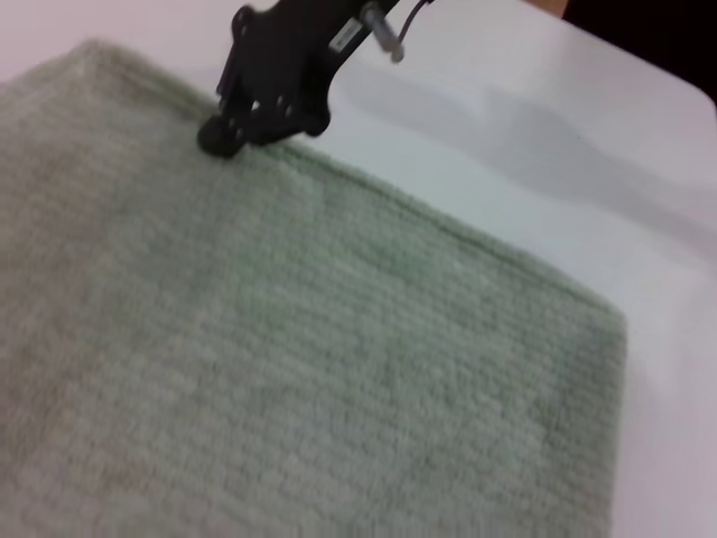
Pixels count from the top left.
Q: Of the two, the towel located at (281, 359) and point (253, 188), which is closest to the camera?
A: towel located at (281, 359)
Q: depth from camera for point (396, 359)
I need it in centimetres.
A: 34.1
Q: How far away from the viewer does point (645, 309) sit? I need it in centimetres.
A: 43.7
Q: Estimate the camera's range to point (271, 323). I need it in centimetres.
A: 33.0
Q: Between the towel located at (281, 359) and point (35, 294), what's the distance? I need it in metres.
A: 0.111
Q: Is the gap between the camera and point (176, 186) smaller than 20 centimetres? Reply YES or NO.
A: NO
